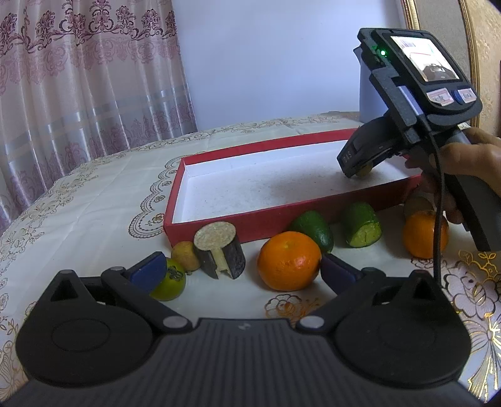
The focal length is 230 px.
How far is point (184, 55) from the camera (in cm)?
116.7
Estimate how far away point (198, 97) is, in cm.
129.0
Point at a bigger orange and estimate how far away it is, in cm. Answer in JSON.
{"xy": [289, 257], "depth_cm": 15.0}
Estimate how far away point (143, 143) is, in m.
1.02
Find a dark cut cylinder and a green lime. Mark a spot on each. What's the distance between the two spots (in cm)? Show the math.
Dark cut cylinder: pixel (218, 249), depth ~ 16.4 cm
Green lime: pixel (310, 224), depth ~ 18.3 cm
Offset across the image ~ 7.3 cm
Depth offset = 18.3 - 16.4 = 1.9 cm
Total distance = sqrt(offset across the image**2 + depth offset**2) = sqrt(7.3**2 + 1.9**2) = 7.5 cm
